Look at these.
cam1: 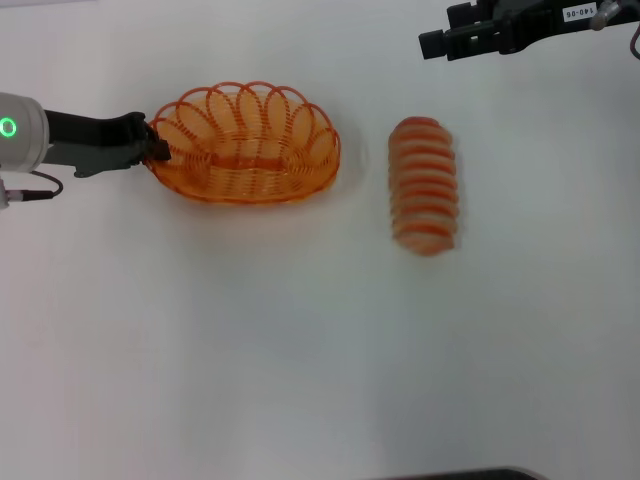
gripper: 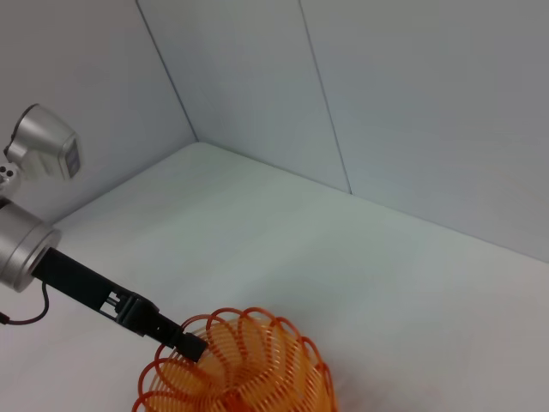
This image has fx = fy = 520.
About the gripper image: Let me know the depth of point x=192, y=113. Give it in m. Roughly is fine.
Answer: About 0.86 metres from the camera.
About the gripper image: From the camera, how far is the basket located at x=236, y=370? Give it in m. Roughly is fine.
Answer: It's 0.42 metres away.
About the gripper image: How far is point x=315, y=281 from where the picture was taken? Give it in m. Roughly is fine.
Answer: It's about 0.50 metres away.
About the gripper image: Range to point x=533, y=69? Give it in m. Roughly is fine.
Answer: Roughly 0.34 metres.
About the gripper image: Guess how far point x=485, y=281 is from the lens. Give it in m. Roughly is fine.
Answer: About 0.44 metres.
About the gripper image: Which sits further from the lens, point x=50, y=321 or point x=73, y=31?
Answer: Point x=73, y=31 is more distant.
